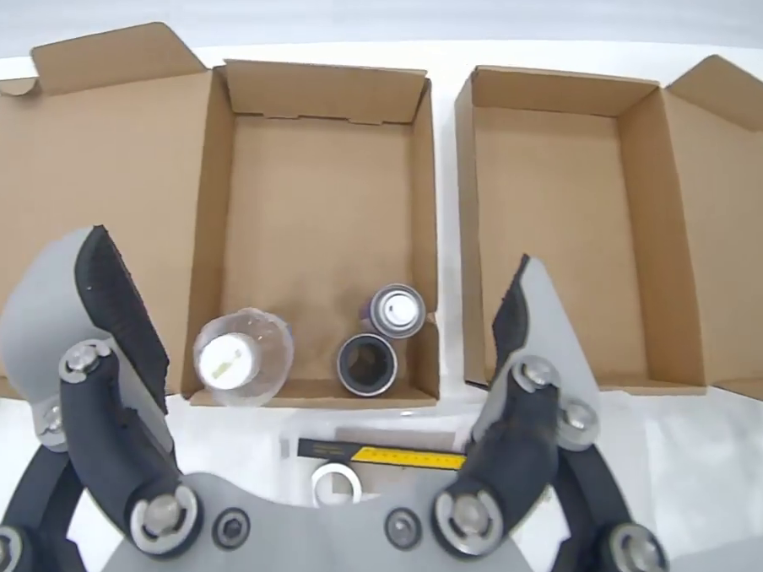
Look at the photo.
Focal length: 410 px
Printing this photo line by line beginning at the top, would the black cup start printing earlier than the caliper?
yes

If the photo is rotated 90 degrees clockwise, which ends up farther right: the caliper or the black cup?
the black cup

